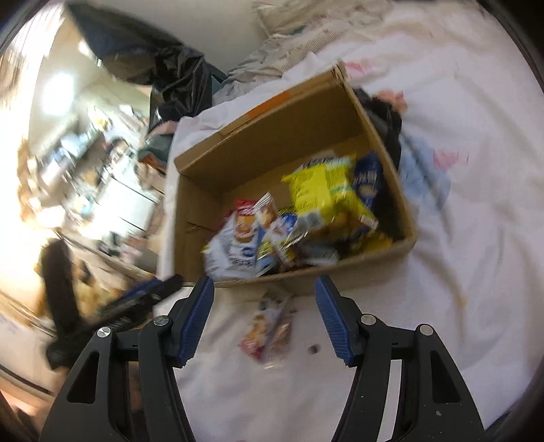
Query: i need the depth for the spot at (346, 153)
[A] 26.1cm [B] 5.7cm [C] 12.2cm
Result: [A] 26.1cm
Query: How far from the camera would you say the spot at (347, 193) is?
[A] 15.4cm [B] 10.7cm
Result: [A] 15.4cm
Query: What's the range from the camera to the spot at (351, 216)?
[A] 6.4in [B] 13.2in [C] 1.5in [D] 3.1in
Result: [A] 6.4in
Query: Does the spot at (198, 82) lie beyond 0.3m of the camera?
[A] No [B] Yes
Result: [B] Yes
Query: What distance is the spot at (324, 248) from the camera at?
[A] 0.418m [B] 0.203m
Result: [B] 0.203m
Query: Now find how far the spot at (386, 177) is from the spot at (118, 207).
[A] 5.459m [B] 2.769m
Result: [B] 2.769m
